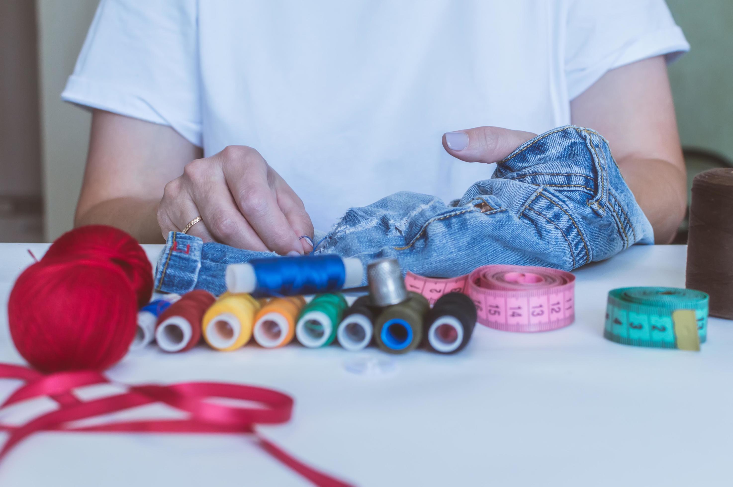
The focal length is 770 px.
In the real world, how long is the green measuring tape located at (657, 317)? (in meters)
Answer:
0.048 m.
What's the grasp width for the green spool of thread located at (401, 325)? (in meters)
Answer:
That'd be about 0.022 m.
I need the width of the black spool of thread located at (450, 324). (in meters)
Answer:
That'd be about 0.022 m.
